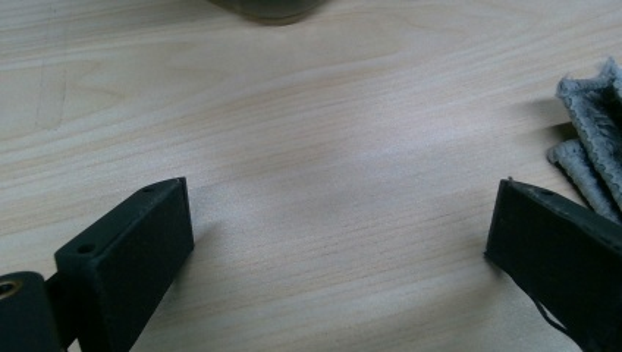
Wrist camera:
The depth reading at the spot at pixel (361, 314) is 9.2 centimeters.
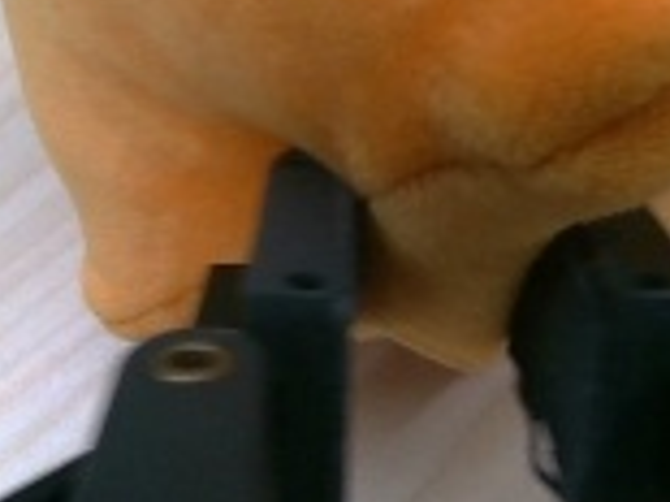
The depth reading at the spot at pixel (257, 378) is 6.6 centimeters.
